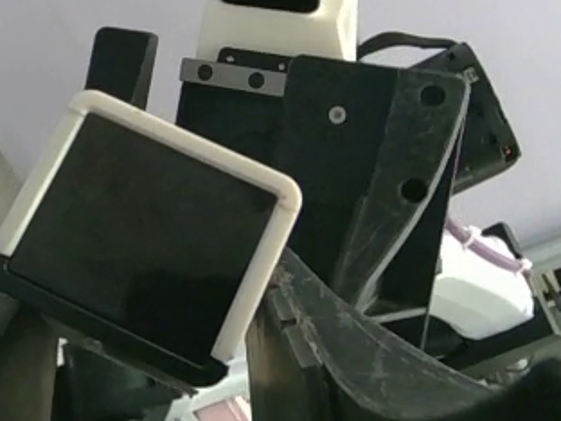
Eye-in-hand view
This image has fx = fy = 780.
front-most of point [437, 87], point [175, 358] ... point [175, 358]
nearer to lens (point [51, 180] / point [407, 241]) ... point [51, 180]
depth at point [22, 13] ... 72.9 centimeters
